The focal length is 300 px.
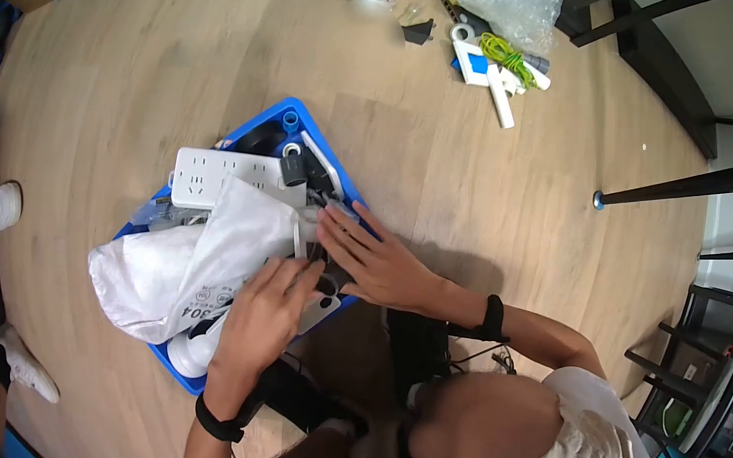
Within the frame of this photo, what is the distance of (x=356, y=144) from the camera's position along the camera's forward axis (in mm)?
477

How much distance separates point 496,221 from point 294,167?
385 millimetres

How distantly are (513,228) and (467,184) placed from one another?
0.140m

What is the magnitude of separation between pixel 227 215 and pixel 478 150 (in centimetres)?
43.3

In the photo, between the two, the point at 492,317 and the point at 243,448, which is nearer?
the point at 492,317

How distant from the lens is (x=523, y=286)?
56.5 centimetres

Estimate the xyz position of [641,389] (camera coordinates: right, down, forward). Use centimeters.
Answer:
(126.2, 78.8, 80.5)

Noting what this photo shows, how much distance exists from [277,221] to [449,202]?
0.309 meters

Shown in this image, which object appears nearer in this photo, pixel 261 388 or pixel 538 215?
pixel 261 388

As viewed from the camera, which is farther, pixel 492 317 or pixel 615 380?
pixel 615 380

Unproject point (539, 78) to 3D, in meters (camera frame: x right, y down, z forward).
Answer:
(0.350, -0.313, 0.490)

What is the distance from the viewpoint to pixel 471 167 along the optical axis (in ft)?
1.698

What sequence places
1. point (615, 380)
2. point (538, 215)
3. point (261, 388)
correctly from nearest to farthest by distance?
1. point (261, 388)
2. point (538, 215)
3. point (615, 380)

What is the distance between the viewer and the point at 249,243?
1.105 feet

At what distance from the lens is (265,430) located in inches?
19.99

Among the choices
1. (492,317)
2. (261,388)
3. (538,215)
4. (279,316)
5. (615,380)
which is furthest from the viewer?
(615,380)

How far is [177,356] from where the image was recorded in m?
0.387

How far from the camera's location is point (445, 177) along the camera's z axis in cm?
51.2

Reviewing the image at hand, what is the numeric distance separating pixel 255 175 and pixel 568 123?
2.140ft

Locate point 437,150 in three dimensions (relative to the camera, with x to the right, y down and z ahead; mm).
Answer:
(122, -137, 504)

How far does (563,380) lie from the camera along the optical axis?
238mm

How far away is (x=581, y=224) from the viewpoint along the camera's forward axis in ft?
1.907

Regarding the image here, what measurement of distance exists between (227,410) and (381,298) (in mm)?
229
